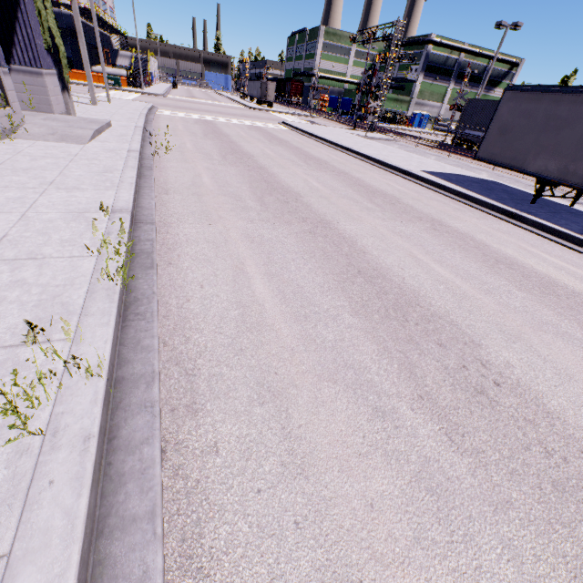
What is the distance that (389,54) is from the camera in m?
26.8

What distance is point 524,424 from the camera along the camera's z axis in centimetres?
306

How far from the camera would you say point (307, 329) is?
3.84 metres

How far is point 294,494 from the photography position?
2234mm

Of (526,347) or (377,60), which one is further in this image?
(377,60)

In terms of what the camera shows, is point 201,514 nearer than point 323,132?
Yes

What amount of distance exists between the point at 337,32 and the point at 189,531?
8440cm

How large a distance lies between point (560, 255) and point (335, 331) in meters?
7.57

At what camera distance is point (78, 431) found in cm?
212

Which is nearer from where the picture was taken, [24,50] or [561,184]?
[561,184]

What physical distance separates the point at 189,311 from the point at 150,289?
677 millimetres

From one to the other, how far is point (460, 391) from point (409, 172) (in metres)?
12.9

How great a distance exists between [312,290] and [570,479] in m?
3.42

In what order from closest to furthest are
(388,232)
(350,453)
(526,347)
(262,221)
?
(350,453)
(526,347)
(262,221)
(388,232)

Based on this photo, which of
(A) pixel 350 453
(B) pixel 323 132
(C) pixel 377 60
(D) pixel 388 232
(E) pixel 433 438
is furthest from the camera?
(C) pixel 377 60

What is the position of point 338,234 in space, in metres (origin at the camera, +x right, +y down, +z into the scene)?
(1.08, -1.31, 6.72)

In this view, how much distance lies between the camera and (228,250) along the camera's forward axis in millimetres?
5367

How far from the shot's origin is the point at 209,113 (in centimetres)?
2727

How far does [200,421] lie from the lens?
8.56ft

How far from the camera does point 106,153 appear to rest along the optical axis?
29.2ft

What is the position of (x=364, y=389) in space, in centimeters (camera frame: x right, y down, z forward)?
(79, 106, 315)

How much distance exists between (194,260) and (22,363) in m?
2.70

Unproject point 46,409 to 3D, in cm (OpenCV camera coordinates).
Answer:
(-188, 91, 225)
